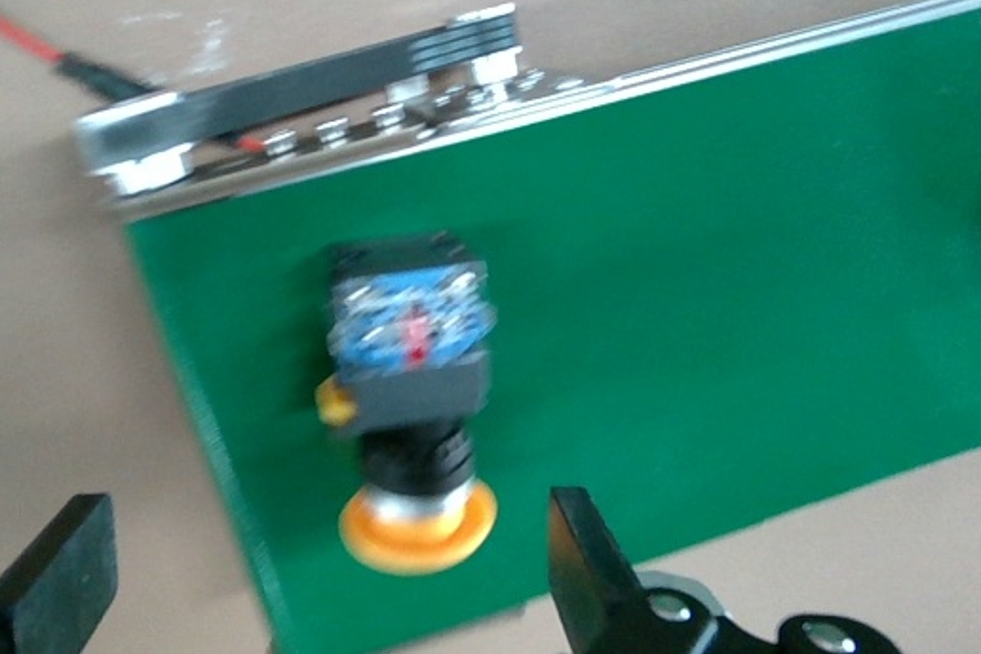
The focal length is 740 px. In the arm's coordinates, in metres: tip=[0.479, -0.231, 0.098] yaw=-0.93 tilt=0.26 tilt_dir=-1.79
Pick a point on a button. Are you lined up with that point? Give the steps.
Button: at (411, 409)
Where the gripper would land: (319, 416)
Offset right in the image ≈ 0.020 m
Offset up in the image ≈ 0.012 m
Image right, in the arm's axes = (cos(yaw), sin(yaw)) = (cos(-0.93), sin(-0.93)) = (0.598, -0.802)
Image up, in the arm's axes = (-sin(yaw), cos(yaw)) = (0.802, 0.598)
Move = offset right × image right + offset up × image up = 0.020 × (0.598, -0.802) + 0.012 × (0.802, 0.598) = (0.022, -0.009) m
Goal = tip + move = (0.479, -0.231) + (0.022, -0.009) = (0.501, -0.240) m
Distance to move = √(0.022² + (-0.009)²) = 0.024 m
Lined up (within 0.02 m)? 0.024 ≥ 0.02, so no
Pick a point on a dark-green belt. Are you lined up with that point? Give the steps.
Dark-green belt: at (719, 257)
Where the gripper would land: (319, 416)
Offset right in the image ≈ 0.115 m
Offset up in the image ≈ 0.038 m
Image right, in the arm's axes = (cos(yaw), sin(yaw)) = (cos(-0.93), sin(-0.93)) = (0.598, -0.802)
Image up, in the arm's axes = (-sin(yaw), cos(yaw)) = (0.802, 0.598)
Move = offset right × image right + offset up × image up = 0.115 × (0.598, -0.802) + 0.038 × (0.802, 0.598) = (0.099, -0.070) m
Goal = tip + move = (0.479, -0.231) + (0.099, -0.070) = (0.578, -0.301) m
Distance to move = √(0.099² + (-0.070)²) = 0.121 m
Lined up (within 0.02 m)? 0.121 ≥ 0.02, so no
